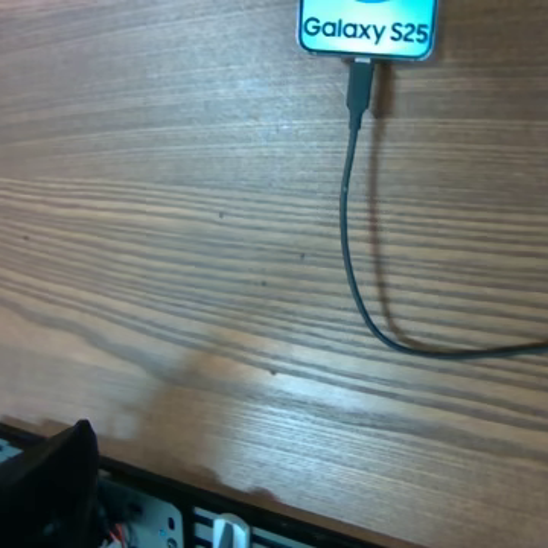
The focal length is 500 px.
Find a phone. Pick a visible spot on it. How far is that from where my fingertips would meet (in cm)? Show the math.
Where the fingertips would meet: at (335, 453), depth ~ 9.5 cm
Phone: at (379, 29), depth ~ 25.0 cm
Ahead = object depth - fingertip depth = 25.0 - 9.5 = 15.5 cm
Right of the fingertips ~ 2.2 cm
Down from the fingertips ~ -15.8 cm
Straight-line distance = sqrt(ahead**2 + right**2 + down**2) = sqrt(15.5**2 + 2.2**2 + (-15.8)**2) = 22.2 cm
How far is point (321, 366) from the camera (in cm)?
31.8
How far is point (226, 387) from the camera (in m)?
0.353
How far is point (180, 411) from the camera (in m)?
0.375
